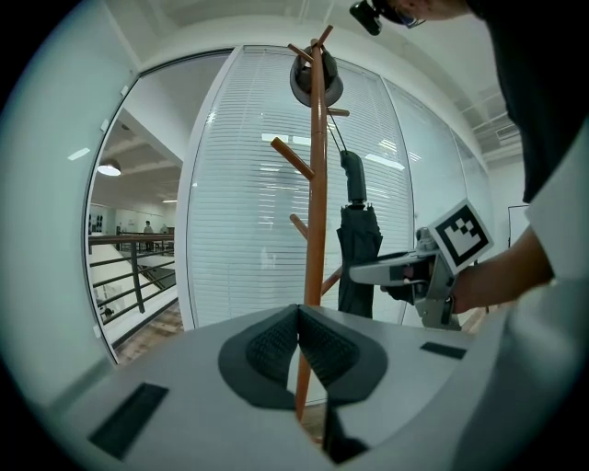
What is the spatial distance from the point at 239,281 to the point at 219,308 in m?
0.151

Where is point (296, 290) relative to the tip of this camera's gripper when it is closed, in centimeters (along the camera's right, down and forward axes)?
(-0.1, 16.9, 42.6)

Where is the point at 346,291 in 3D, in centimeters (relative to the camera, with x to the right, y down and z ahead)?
(8.4, 9.1, 21.0)

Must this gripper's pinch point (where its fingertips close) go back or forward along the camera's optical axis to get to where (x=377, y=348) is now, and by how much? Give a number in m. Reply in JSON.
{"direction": "back", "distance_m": 0.063}

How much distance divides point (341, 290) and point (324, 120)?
32.6cm

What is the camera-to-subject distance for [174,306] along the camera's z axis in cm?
131.4

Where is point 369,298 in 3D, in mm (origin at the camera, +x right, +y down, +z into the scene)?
(120, 102, 197)

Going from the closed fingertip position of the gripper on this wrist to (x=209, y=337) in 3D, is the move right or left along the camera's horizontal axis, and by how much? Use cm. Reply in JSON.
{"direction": "left", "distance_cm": 5.3}

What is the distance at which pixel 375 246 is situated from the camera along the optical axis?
206 millimetres

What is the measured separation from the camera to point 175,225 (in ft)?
1.441

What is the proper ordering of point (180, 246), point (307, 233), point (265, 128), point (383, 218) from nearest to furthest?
point (307, 233) → point (180, 246) → point (265, 128) → point (383, 218)

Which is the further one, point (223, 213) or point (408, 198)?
point (408, 198)

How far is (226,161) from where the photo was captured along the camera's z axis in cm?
48.0

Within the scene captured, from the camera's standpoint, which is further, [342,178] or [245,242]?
[342,178]

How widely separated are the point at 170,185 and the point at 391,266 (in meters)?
3.847

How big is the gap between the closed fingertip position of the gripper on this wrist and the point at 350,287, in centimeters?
13.0

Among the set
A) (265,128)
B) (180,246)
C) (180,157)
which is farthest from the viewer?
(180,157)

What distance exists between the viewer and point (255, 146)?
0.499m

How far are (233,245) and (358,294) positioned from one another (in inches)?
17.52

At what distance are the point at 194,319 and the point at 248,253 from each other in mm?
379

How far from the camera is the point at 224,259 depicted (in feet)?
1.593

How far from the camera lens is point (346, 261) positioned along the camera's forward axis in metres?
0.221

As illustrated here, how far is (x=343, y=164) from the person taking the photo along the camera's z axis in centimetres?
23.8

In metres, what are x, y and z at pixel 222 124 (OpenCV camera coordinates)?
(-0.315, -0.481, 0.467)

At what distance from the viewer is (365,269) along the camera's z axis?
0.608 feet

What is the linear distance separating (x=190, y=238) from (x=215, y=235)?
0.358 ft

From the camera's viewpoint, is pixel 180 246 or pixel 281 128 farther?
pixel 281 128
